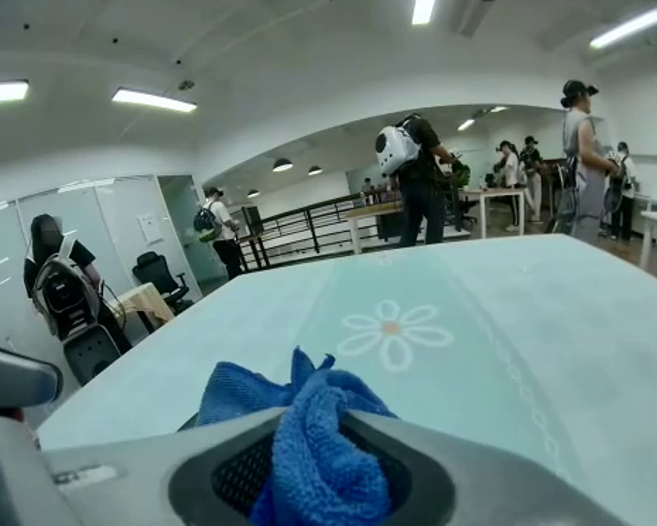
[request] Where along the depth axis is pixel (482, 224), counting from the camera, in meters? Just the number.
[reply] 2.885
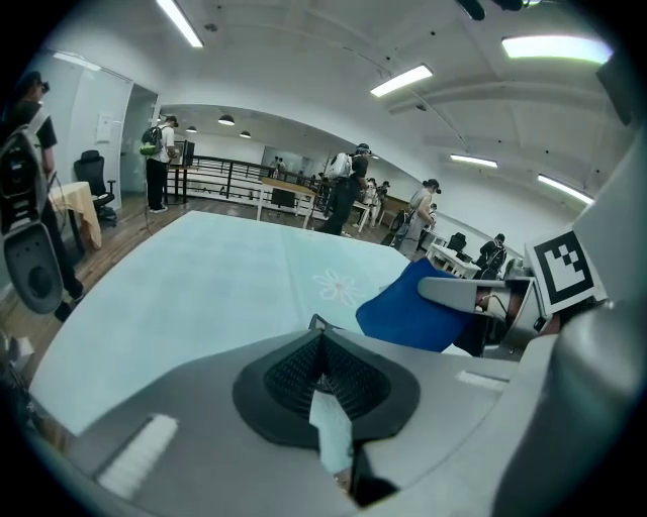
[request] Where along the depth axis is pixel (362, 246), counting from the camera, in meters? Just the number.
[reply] 0.791
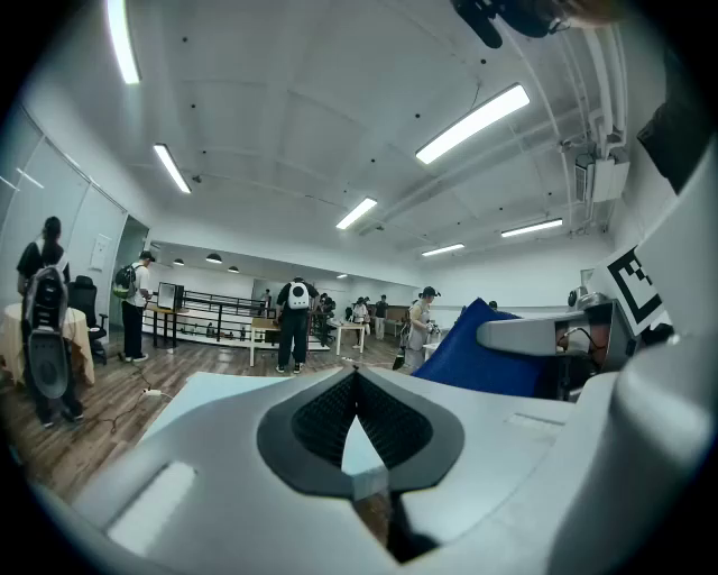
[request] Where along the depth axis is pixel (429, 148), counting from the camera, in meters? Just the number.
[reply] 1.328
